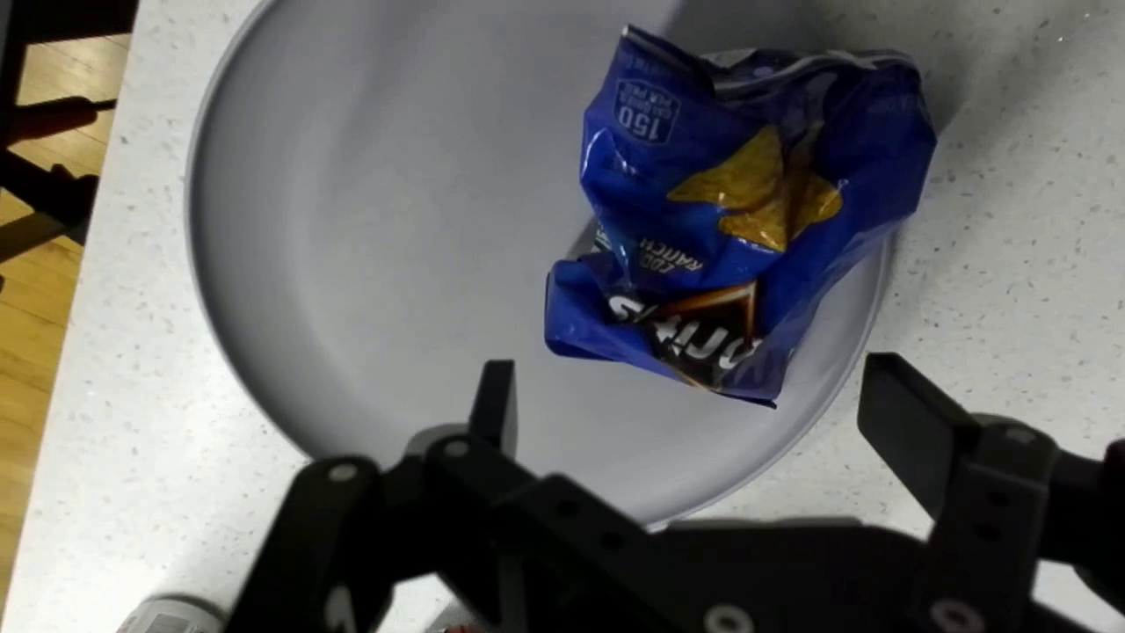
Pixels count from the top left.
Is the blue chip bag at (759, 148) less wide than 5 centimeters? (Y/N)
N

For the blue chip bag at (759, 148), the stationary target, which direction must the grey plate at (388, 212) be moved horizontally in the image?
Right

